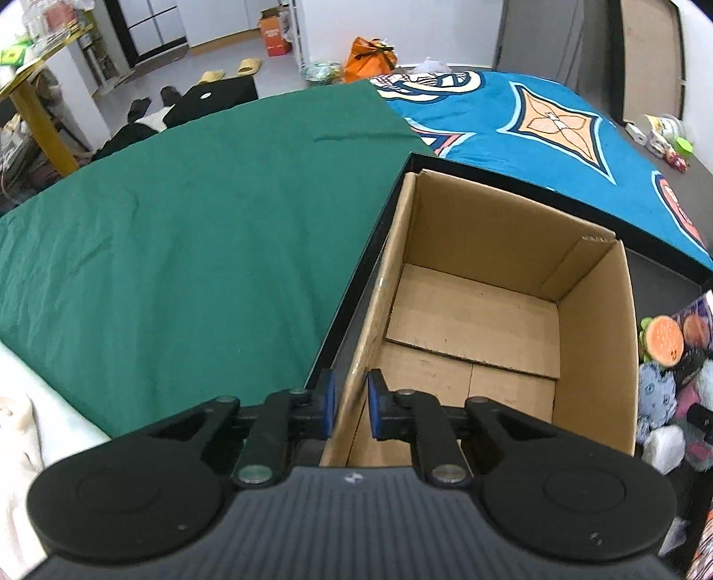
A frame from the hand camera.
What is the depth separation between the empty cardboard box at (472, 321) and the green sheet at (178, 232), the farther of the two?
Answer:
8.9 cm
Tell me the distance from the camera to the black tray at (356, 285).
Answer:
24.2 cm
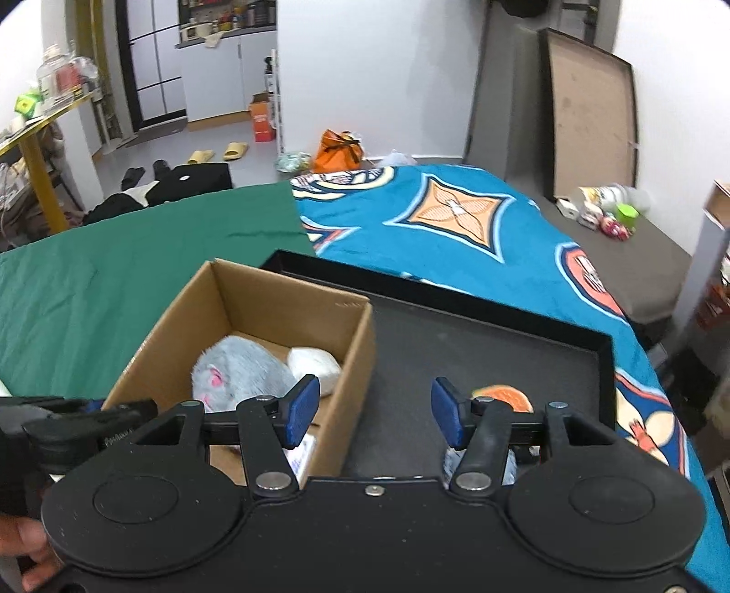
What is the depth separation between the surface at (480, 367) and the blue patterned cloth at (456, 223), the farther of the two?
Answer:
17.9 cm
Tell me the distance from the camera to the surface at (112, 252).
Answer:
44.8 cm
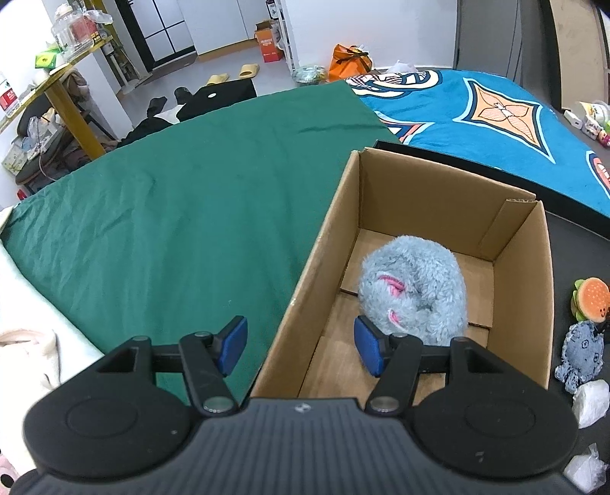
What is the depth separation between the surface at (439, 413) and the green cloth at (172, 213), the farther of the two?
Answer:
30.1 cm
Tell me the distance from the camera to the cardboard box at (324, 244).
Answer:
15.9 cm
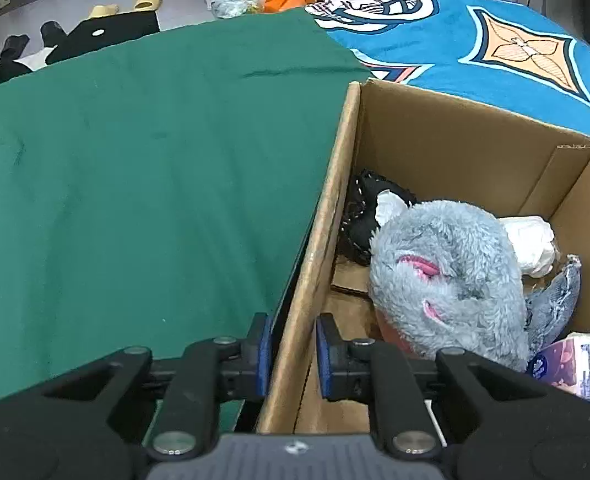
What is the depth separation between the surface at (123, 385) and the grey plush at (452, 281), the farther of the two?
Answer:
9.6 cm
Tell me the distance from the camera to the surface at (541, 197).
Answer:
21.8 cm
